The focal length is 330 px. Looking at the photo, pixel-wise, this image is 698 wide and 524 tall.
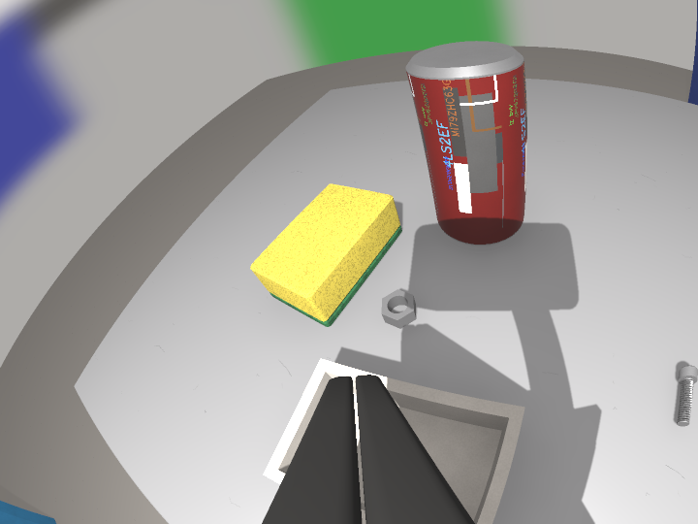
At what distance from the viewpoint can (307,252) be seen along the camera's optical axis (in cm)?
20.7

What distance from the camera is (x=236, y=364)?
8.25 inches

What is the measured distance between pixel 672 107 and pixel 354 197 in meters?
0.45

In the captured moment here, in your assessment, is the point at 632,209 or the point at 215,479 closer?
the point at 215,479

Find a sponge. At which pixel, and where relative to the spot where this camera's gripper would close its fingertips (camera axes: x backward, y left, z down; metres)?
(329, 250), offset (-0.118, 0.014, -0.039)

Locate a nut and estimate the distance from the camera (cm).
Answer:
(397,301), 19.9 cm

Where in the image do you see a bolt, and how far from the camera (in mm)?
(685, 393), 93 mm

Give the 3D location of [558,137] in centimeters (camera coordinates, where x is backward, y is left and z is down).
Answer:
(-26.5, -21.0, -12.5)

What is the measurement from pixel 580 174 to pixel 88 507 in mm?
2195

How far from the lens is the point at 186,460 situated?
0.17 metres

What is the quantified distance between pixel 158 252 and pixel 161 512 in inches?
100.19

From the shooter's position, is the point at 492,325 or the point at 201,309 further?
the point at 201,309

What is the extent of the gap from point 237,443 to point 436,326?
0.456 ft

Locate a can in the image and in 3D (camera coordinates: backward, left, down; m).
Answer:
(473,136), at (-0.150, -0.063, -0.064)

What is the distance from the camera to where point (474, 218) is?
19.2cm

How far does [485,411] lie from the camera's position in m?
0.12

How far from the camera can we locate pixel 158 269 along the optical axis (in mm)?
326

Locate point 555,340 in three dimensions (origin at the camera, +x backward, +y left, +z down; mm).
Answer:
(-152, -113, 43)

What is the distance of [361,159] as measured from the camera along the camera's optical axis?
33.5 centimetres

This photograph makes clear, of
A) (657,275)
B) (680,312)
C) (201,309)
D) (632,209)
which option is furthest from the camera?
(201,309)

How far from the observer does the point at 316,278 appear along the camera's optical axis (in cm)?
19.0
